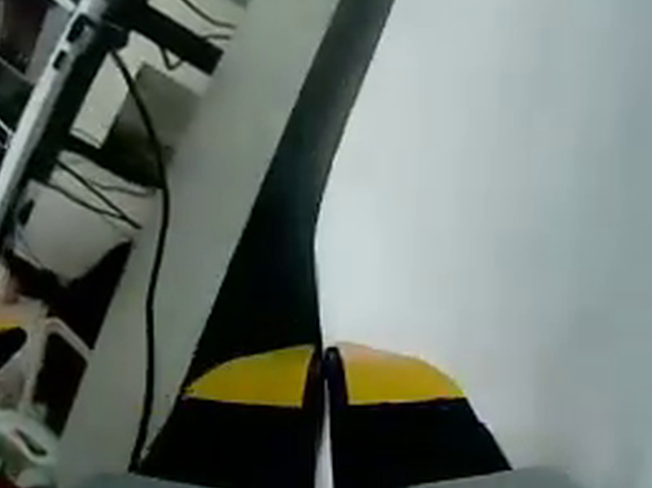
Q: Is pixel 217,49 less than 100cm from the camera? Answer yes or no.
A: yes
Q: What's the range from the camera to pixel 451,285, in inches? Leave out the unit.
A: 5.9
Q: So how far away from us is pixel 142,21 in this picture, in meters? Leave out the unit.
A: 0.496
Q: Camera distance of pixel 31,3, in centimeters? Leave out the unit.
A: 35.2
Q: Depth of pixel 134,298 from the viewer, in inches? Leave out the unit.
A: 14.6
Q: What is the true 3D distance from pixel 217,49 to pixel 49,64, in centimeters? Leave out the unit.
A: 25.3
